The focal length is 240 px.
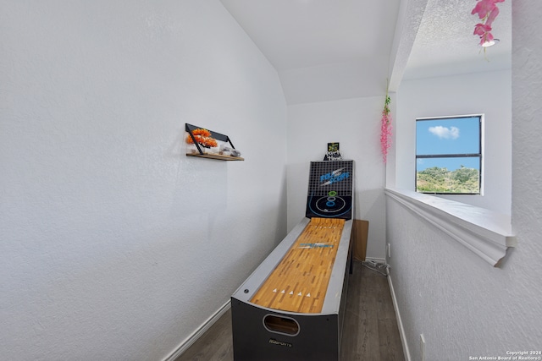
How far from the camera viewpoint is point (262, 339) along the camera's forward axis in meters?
1.36

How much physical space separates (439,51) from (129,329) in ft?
13.9

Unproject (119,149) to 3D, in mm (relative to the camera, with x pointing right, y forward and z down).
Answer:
(-793, 1275, -164)

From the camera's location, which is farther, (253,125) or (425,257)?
(253,125)

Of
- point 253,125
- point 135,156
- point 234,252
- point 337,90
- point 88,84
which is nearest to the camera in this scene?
point 88,84

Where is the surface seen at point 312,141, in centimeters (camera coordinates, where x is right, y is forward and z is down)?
(66, 392, -63)

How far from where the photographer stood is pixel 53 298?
3.29 ft

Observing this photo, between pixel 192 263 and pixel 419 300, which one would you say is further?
pixel 192 263

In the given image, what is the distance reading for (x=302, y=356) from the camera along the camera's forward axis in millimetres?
1288

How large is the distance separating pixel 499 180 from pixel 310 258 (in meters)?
3.60

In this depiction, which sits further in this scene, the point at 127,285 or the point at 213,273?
the point at 213,273

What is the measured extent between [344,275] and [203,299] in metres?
1.12

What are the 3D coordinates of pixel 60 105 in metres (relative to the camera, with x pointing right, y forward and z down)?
(-0.89, 1.02, -0.32)

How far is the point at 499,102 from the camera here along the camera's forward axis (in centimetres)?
371

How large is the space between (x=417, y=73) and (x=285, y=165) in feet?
8.18

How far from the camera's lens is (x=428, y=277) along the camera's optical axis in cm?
123

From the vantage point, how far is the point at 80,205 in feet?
3.60

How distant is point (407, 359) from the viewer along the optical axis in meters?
1.60

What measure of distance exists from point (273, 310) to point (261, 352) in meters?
0.26

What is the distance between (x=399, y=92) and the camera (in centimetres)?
411

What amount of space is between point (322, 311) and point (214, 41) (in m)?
2.22

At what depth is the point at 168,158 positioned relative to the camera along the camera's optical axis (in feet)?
5.23

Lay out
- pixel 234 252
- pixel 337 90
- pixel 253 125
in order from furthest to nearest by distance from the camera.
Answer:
pixel 337 90 > pixel 253 125 > pixel 234 252
